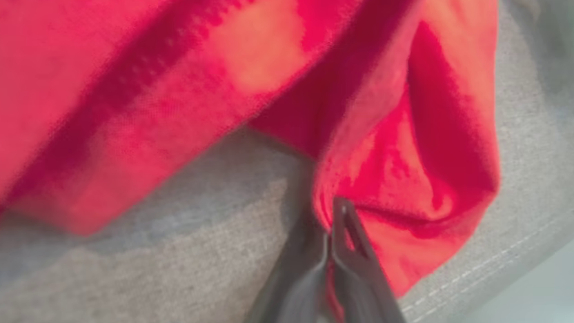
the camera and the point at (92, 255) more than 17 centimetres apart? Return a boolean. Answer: false
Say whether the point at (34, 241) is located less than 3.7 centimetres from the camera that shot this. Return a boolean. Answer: false
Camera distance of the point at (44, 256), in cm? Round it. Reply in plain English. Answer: 7 centimetres from the camera.
